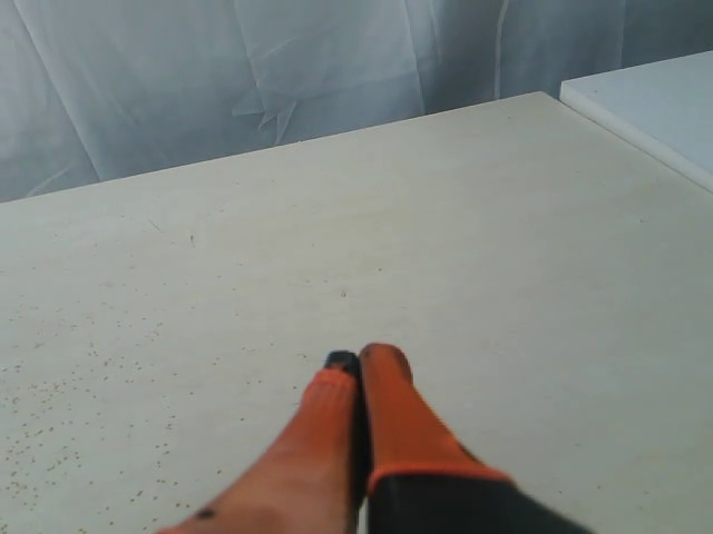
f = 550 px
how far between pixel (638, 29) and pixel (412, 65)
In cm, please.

approx 33.2 cm

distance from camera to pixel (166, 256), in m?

Its depth is about 0.503 m.

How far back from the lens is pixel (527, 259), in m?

Around 0.427 m.

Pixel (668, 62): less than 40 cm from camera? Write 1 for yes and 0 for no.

0

